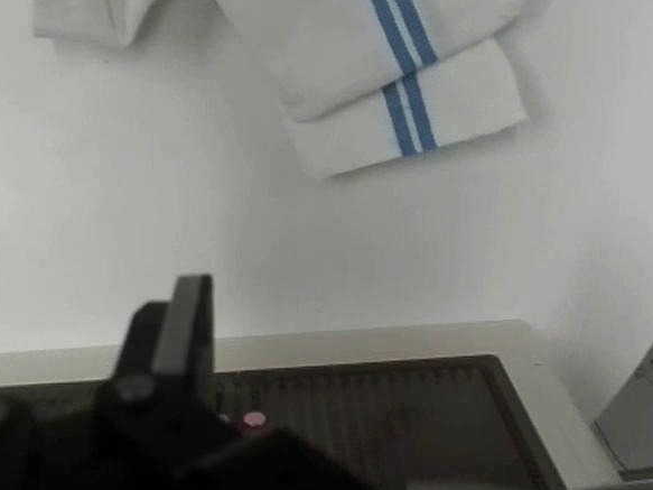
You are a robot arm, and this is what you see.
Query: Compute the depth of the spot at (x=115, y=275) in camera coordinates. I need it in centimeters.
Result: The spot at (x=115, y=275) sits about 63.9 centimeters away.
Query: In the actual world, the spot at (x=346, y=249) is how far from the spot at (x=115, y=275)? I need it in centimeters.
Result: Close to 18.2 centimeters.
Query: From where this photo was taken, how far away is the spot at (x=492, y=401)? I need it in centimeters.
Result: It's about 58.6 centimeters away.
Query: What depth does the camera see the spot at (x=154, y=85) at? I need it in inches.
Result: Approximately 22.7 inches.
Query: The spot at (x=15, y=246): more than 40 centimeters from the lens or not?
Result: yes
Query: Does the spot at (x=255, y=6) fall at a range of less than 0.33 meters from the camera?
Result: no
